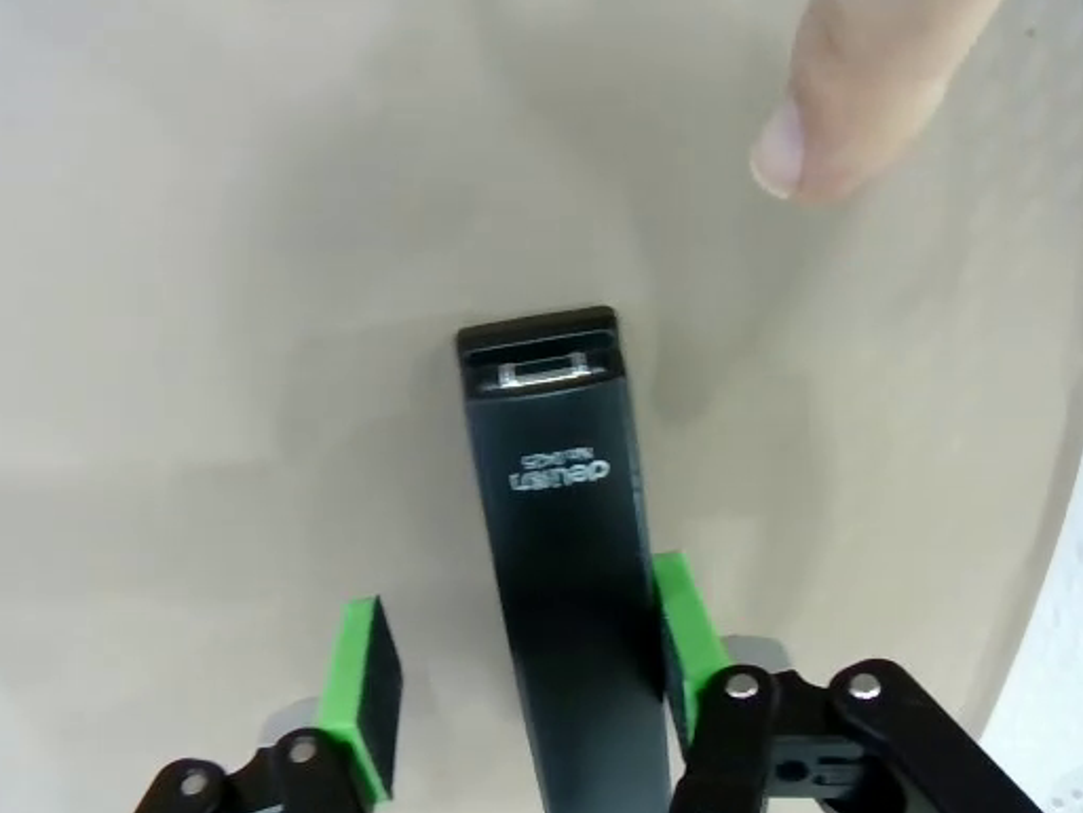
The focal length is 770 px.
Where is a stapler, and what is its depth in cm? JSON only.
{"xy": [560, 577], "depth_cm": 13.6}
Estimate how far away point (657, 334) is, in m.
0.151
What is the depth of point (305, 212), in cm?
13.2
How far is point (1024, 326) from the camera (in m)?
0.159
